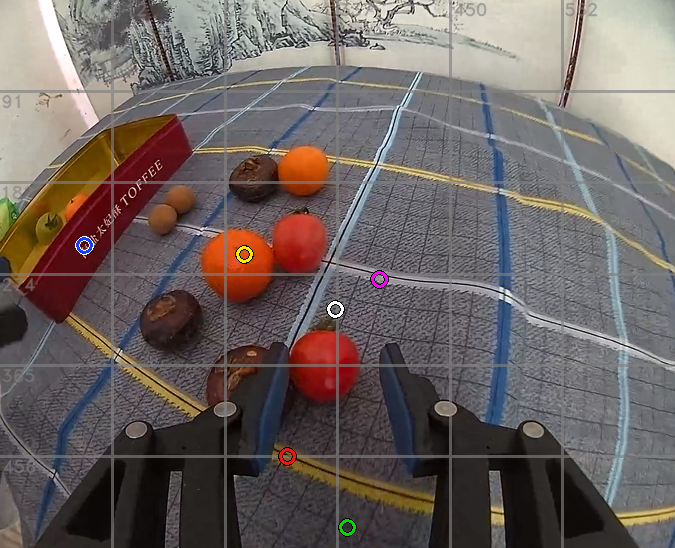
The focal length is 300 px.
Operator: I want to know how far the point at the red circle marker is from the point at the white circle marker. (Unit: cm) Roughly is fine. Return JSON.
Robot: {"value_cm": 8}
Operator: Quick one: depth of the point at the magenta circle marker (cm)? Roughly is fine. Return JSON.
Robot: {"value_cm": 17}
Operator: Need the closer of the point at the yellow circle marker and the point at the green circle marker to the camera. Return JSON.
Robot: {"value": "point at the green circle marker"}
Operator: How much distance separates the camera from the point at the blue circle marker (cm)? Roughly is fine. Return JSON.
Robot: {"value_cm": 18}
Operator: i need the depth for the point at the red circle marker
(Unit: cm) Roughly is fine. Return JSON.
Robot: {"value_cm": 12}
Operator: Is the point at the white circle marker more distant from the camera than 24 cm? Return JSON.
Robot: {"value": false}
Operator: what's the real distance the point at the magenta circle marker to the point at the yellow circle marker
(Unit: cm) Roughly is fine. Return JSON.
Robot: {"value_cm": 8}
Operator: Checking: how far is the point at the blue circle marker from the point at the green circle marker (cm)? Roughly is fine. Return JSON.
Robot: {"value_cm": 26}
